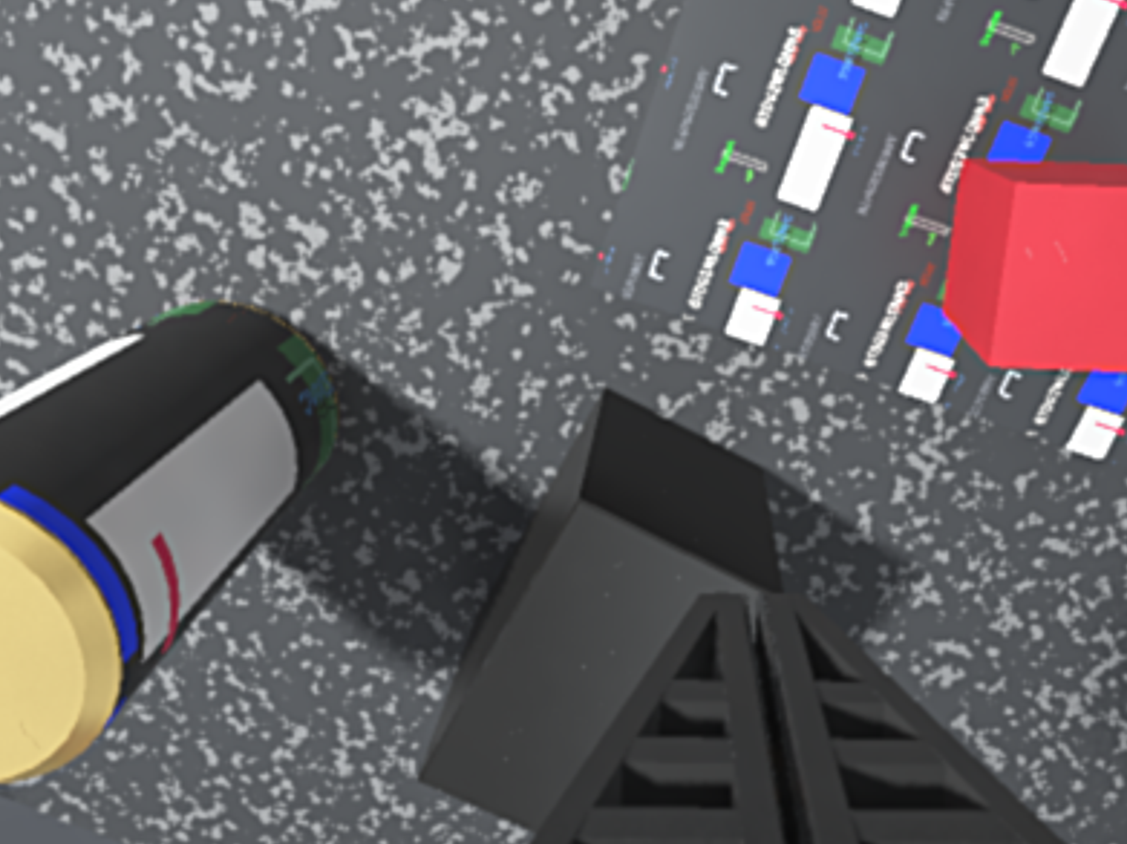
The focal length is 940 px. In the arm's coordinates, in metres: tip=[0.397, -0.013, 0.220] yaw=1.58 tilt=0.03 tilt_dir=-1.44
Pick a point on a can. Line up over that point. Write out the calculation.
Can: at (105, 525)
Going straight down, the gripper lands at: (711, 257)
Error right in the image ≈ -0.116 m
Error up in the image ≈ -0.033 m
Image right, in the arm's axes = (cos(yaw), sin(yaw)) = (cos(1.58), sin(1.58)) = (-0.009, 1.000)
Image up, in the arm's axes = (-sin(yaw), cos(yaw)) = (-1.000, -0.009)
Move = error right · image right + error up · image up = -0.116 · (-0.009, 1.000) + (-0.033) · (-1.000, -0.009) = (0.034, -0.116) m
Target = tip + move = (0.397, -0.013) + (0.034, -0.116) = (0.431, -0.129) m
Length of the move = √(0.034² + (-0.116)²) = 0.121 m
Lined up before the move (within 0.02 m)? 0.121 ≥ 0.02, so no
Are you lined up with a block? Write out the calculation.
Block: at (595, 603)
Going straight down, the gripper lands at: (711, 257)
Error right in the image ≈ -0.027 m
Error up in the image ≈ -0.071 m
Image right, in the arm's axes = (cos(yaw), sin(yaw)) = (cos(1.58), sin(1.58)) = (-0.009, 1.000)
Image up, in the arm's axes = (-sin(yaw), cos(yaw)) = (-1.000, -0.009)
Move = error right · image right + error up · image up = -0.027 · (-0.009, 1.000) + (-0.071) · (-1.000, -0.009) = (0.071, -0.026) m
Target = tip + move = (0.397, -0.013) + (0.071, -0.026) = (0.468, -0.039) m
Length of the move = √(0.071² + (-0.026)²) = 0.076 m
Lined up (within 0.02 m)? 0.076 ≥ 0.02, so no
